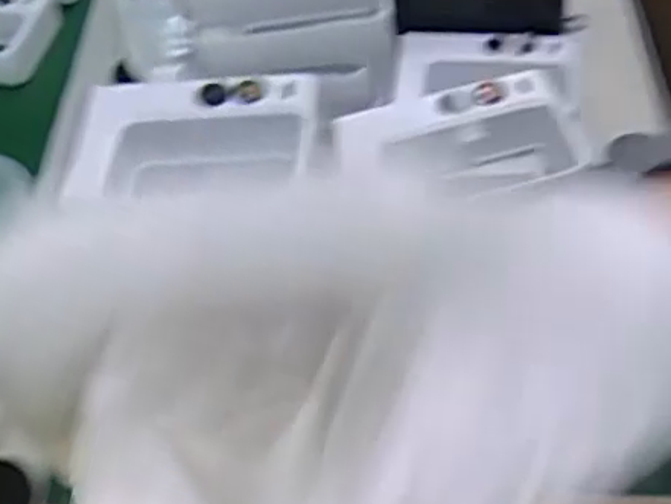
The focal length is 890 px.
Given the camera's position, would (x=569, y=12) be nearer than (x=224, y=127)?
No

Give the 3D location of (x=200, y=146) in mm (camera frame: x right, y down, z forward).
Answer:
(-55, -43, 358)

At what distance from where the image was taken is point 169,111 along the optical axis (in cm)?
35.0

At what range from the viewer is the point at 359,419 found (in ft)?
0.398

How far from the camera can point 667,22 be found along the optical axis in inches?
23.80

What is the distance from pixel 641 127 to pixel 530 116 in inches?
4.64

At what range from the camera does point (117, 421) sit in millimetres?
123

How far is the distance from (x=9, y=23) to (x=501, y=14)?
1.004 ft

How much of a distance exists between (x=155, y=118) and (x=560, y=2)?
297 millimetres

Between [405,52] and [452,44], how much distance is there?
1.05 inches

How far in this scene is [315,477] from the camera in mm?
118

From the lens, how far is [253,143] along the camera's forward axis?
361 millimetres

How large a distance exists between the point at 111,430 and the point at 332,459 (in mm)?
31

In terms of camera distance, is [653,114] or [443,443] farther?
[653,114]

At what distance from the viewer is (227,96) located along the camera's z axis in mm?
354

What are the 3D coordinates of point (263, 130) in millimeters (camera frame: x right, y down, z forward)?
(-29, -49, 356)

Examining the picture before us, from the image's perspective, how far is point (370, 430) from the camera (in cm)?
12.0

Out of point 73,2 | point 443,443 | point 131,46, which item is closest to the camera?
point 443,443

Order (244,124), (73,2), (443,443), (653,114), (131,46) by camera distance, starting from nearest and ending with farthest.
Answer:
1. (443,443)
2. (244,124)
3. (653,114)
4. (131,46)
5. (73,2)

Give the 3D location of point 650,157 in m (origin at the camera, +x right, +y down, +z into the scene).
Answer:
(0.167, -0.050, 0.472)

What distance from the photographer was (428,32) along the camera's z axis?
0.490 m

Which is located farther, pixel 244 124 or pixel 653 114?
pixel 653 114

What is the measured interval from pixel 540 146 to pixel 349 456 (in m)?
0.291
